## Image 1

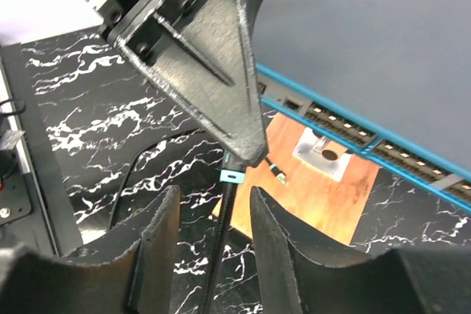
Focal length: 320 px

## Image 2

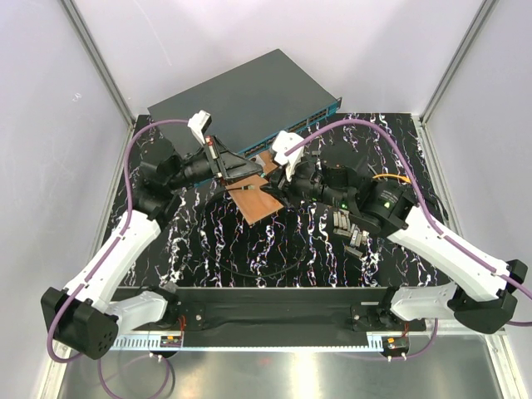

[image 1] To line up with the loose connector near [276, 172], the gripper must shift right.
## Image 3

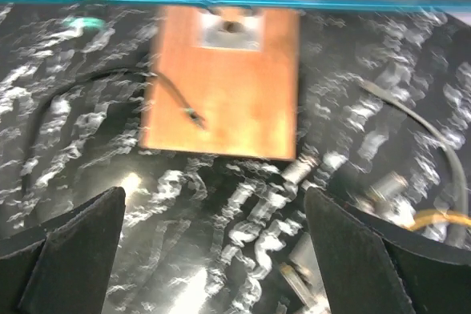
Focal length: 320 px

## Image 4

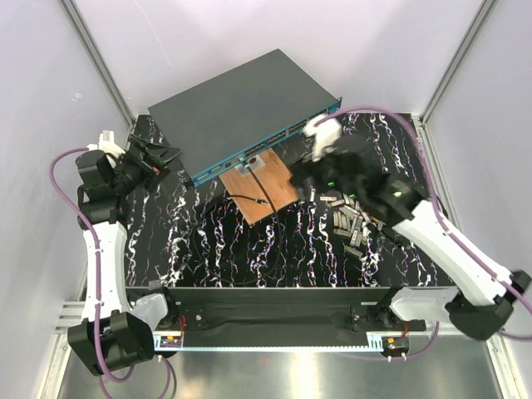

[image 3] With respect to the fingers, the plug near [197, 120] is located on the left.
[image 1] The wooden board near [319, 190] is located 45 centimeters from the end effector's fingertips.
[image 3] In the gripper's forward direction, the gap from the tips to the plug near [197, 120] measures 27 centimeters.
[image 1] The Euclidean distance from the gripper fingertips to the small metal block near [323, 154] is 42 centimeters.
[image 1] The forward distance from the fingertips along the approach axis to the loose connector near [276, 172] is 25 centimeters.
